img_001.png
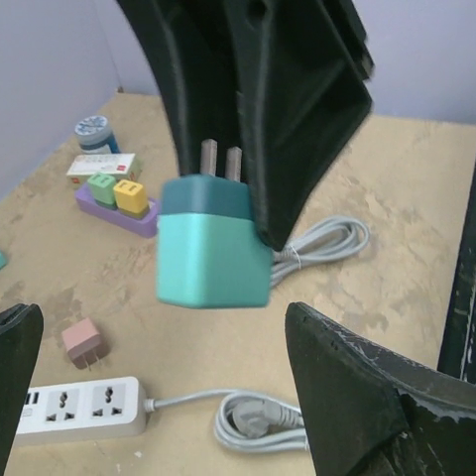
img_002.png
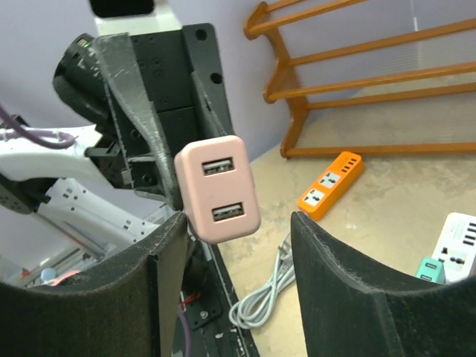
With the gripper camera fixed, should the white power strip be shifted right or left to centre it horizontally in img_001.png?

right

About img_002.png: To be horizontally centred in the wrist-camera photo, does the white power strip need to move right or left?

left

